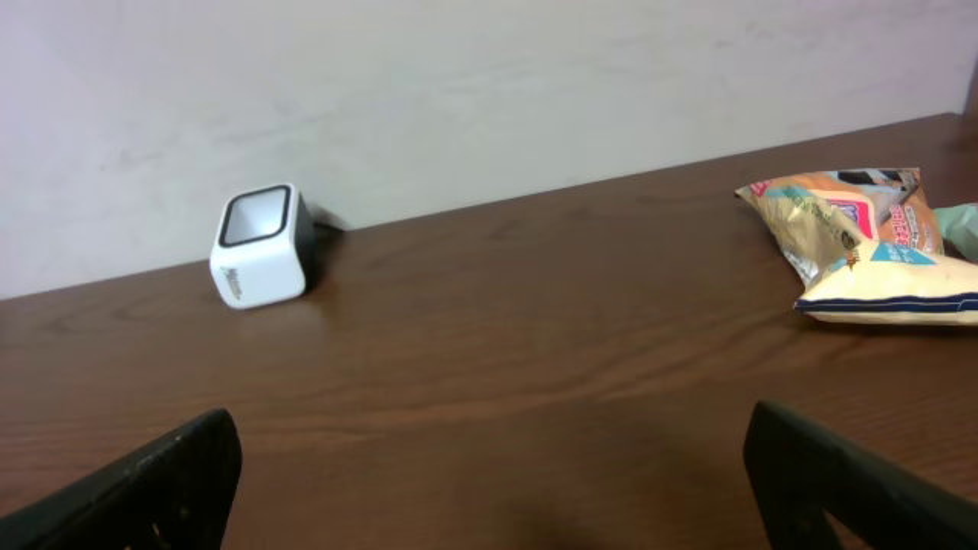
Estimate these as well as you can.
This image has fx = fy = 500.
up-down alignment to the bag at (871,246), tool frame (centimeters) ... 3.5 down
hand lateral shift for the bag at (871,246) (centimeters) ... 22.7 right
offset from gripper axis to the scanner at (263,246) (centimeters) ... 21.4 left / 10.2 down
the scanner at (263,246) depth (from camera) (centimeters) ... 47.3
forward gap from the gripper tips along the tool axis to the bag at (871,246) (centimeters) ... 20.0
